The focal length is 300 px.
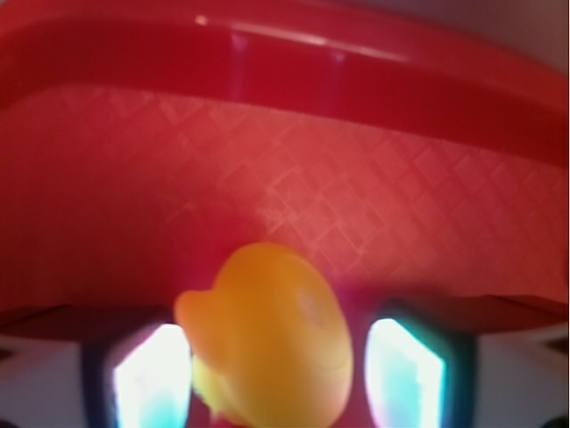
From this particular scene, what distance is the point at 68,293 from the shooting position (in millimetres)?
76

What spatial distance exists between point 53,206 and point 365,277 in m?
0.089

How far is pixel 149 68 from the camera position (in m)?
0.079

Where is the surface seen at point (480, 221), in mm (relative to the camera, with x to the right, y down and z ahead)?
(67, 1, 91)

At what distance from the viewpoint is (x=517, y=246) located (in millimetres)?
92

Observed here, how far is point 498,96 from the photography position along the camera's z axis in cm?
8.8

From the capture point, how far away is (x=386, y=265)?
3.41 inches

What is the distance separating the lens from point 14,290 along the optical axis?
73 mm

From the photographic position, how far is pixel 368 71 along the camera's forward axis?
84mm

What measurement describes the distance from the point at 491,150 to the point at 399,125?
34 mm

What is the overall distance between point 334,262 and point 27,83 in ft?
0.329

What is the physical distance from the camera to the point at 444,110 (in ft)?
0.290

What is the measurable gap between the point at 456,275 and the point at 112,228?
10.3 centimetres

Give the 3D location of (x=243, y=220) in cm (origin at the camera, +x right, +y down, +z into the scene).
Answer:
(-0.8, 0.1, 8.2)

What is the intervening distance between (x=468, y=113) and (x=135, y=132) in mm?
101

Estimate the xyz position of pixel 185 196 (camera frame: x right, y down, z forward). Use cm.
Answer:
(-2.3, -0.6, 8.0)

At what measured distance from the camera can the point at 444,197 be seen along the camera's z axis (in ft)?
0.293
